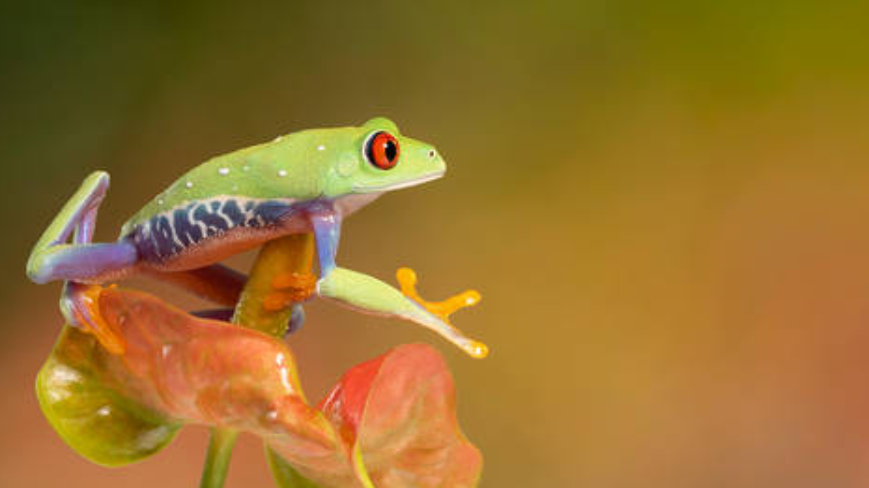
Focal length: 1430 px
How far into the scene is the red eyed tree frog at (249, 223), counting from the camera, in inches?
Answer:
7.9 inches
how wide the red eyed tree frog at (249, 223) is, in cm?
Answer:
2.2 centimetres
